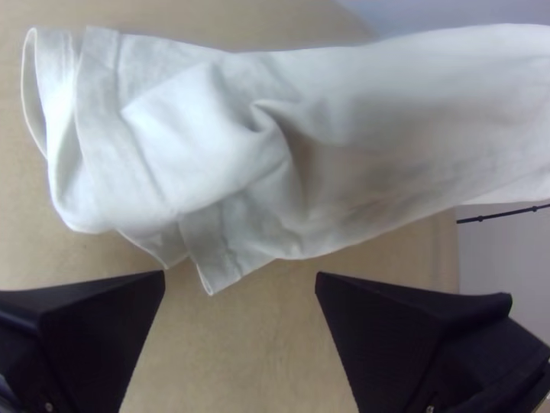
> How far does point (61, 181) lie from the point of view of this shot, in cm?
I'd say 8.0 centimetres.
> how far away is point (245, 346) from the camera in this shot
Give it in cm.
15.2 centimetres or so.
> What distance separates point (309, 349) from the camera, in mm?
Estimated at 186 millimetres.
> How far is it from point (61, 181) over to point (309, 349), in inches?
I get 7.8 inches.
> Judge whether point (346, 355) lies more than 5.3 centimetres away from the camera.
yes
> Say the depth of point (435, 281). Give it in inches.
Depth: 15.6 inches.
